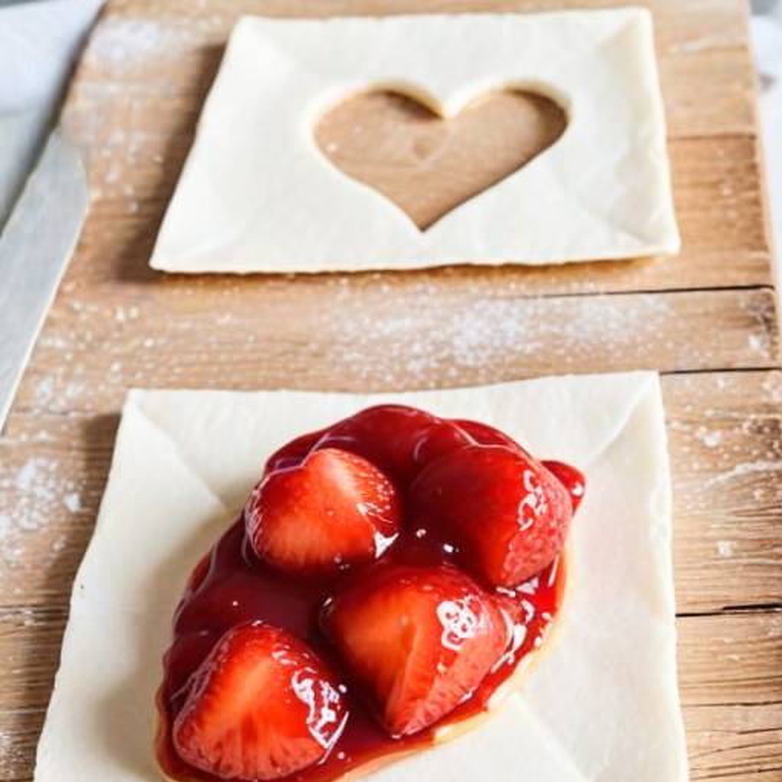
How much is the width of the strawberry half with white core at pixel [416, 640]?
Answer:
roughly 1.1 inches
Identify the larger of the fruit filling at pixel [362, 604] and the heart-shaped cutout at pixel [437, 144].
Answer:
I'd go with the fruit filling.
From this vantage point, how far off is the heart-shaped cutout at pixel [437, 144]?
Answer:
17.4 inches from the camera.
